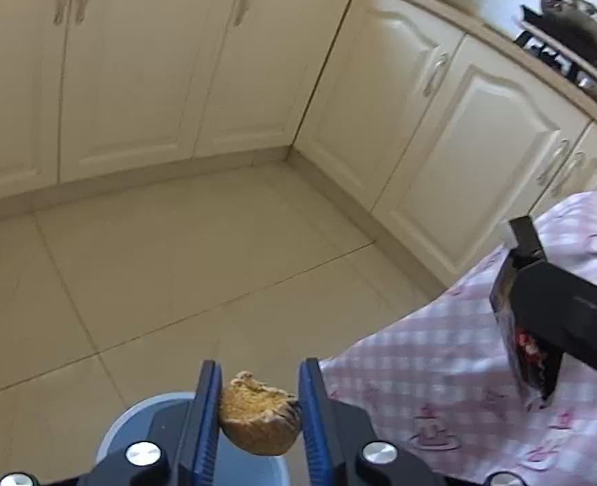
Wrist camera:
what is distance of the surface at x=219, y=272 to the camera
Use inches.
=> 42.7
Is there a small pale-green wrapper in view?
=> no
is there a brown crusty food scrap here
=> yes
